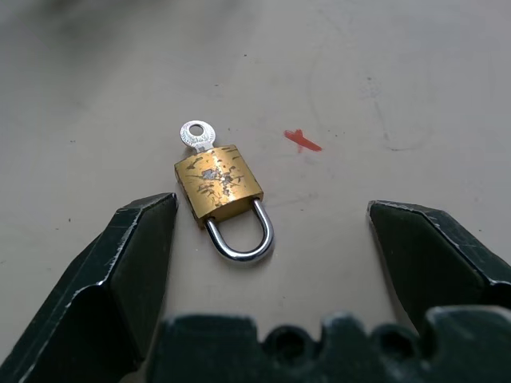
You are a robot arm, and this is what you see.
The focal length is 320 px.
The brass padlock less wide than 5.6 cm? Return JSON.
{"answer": true}
What's the z-distance of the key from the camera (cm)? Return JSON.
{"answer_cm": 12.5}
How far back from the lens is the brass padlock (cm)? Return JSON.
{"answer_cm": 10.4}
